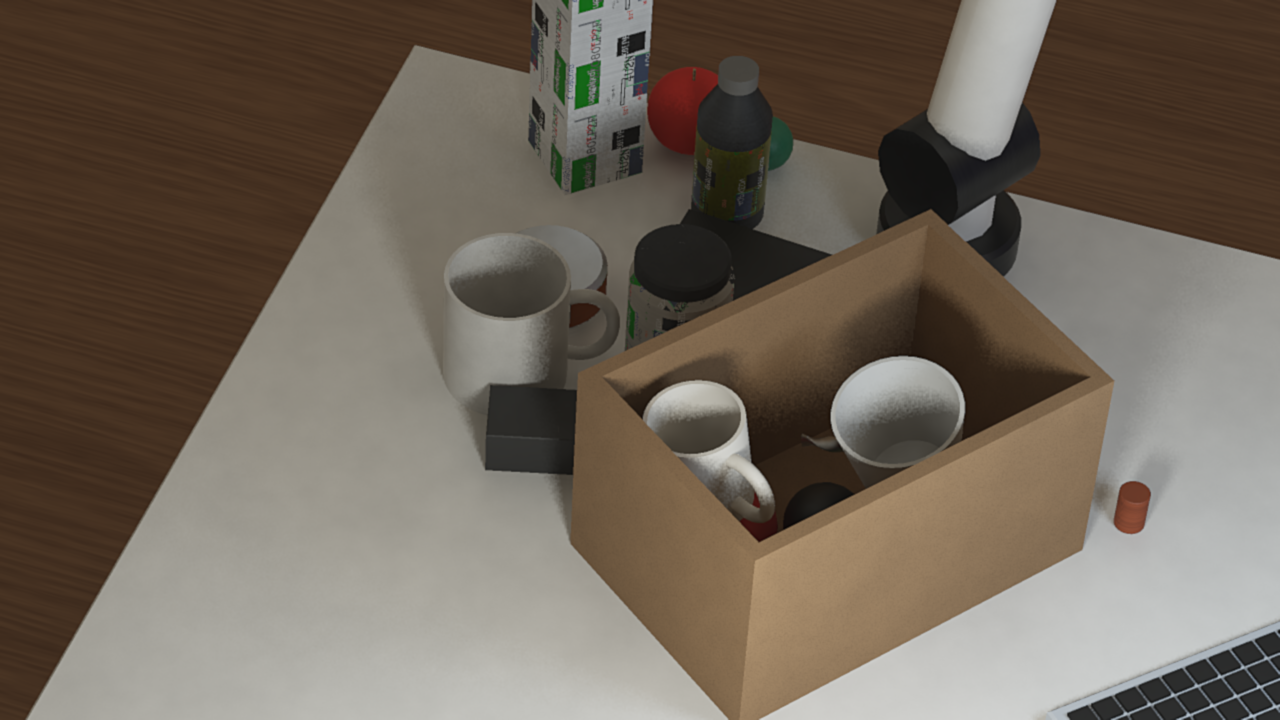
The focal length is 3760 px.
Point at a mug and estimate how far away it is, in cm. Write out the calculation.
Position in the image: (712, 444)
Edges: (694, 474), (746, 425)
Size in the image = √((746 − 694)² + (474 − 425)²) = 71 px
Real size ≈ 4.8 cm
Depth = focal length × real size ÷ size in the image = 3760 × 4.8 ÷ 71 = 254.2 cm
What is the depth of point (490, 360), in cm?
267.6
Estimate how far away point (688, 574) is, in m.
2.490
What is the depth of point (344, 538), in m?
2.626
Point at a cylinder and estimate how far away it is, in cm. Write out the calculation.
Position in the image: (1132, 507)
Edges: (1126, 533), (1137, 481)
Size in the image = √((1137 − 1126)² + (533 − 481)²) = 53 px
Real size ≈ 3.8 cm
Depth = focal length × real size ÷ size in the image = 3760 × 3.8 ÷ 53 = 269.6 cm
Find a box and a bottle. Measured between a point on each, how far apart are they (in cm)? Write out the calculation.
Box: at (531, 430), depth ≈ 265.7 cm
Bottle: at (733, 146), depth ≈ 279.8 cm
Offset in the image plane ≈ 25.5 cm
Depth offset = 279.8 − 265.7 = 14.1 cm
Distance = √(offset in the image plane² + depth offset²) = √(25.5² + 14.1²) = 29.1 cm
